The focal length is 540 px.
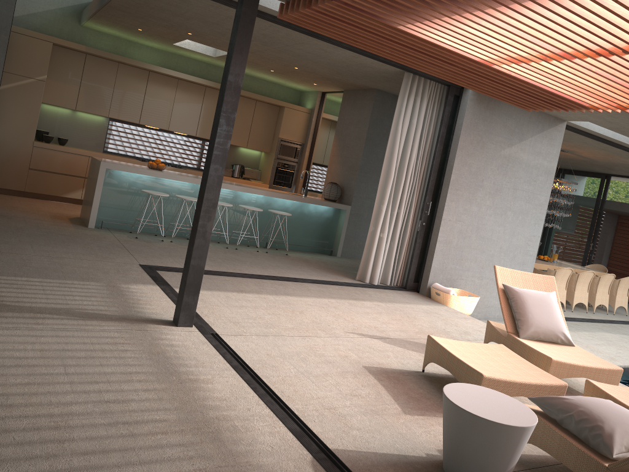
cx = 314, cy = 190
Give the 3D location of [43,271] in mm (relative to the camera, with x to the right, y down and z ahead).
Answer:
(-2375, 715, 4764)

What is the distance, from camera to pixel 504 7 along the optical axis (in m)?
3.93

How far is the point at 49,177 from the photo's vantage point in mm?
8739

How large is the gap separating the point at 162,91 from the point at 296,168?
3018 mm

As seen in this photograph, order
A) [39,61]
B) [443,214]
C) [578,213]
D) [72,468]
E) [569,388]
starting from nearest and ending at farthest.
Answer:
[72,468] → [569,388] → [443,214] → [39,61] → [578,213]

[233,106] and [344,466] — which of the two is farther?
[233,106]

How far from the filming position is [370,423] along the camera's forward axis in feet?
10.4

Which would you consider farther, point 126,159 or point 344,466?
point 126,159

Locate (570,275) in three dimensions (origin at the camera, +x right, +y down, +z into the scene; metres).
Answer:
(4.92, 1.64, 10.45)

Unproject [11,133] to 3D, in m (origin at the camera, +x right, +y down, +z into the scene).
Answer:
(-4.68, -0.88, 8.39)

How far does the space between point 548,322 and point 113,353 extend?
12.5ft

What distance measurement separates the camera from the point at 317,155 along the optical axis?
11492 mm

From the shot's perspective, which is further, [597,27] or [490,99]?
[490,99]

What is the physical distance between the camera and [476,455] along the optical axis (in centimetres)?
262

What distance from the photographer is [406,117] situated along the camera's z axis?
7435 mm

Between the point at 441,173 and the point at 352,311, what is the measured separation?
9.14ft

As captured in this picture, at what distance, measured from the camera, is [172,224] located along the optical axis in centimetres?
774

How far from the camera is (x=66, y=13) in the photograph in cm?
909

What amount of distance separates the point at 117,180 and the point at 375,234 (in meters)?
3.62

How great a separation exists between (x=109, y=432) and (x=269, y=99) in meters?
8.53

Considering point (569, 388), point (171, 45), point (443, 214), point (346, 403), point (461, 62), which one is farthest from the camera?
point (171, 45)

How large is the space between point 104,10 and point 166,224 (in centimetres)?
312

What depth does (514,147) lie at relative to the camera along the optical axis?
26.3ft
